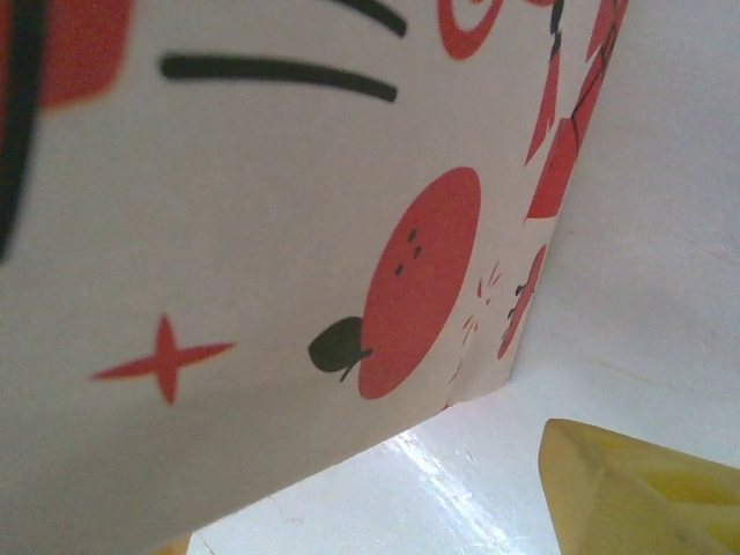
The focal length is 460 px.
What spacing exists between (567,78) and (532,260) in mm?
54

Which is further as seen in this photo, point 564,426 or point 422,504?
point 422,504

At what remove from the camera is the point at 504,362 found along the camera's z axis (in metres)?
0.15

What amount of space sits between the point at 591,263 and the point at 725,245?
0.04 m

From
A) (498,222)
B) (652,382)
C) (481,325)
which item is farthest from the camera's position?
(652,382)

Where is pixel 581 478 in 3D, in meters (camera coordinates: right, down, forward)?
(0.037, 0.035, 0.078)

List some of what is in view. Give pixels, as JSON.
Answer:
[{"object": "printed bag wall", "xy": [289, 197]}]

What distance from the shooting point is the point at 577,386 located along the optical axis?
0.510ft

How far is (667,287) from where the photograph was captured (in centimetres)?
14.5

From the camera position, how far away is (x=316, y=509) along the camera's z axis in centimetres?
20.2

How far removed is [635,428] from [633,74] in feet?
0.39

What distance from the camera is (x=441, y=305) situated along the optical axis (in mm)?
85

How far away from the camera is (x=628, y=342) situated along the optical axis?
0.15 meters

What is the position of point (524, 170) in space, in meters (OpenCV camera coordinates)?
(0.032, -0.022, 0.093)

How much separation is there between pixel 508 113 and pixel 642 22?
0.12 meters

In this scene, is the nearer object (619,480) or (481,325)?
(619,480)

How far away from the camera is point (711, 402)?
0.14m

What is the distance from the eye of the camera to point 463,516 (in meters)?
0.17
